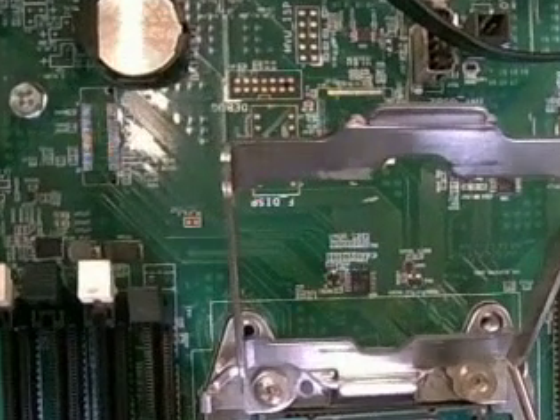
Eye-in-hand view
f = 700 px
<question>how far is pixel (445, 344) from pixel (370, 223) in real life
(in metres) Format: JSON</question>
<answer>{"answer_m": 0.032}</answer>
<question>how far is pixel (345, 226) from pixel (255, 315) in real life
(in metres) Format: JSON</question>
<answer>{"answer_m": 0.029}</answer>
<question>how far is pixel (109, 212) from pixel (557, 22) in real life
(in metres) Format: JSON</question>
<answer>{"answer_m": 0.112}</answer>
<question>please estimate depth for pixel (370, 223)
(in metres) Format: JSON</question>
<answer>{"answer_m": 0.160}</answer>
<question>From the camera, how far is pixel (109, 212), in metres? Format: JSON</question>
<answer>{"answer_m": 0.158}</answer>
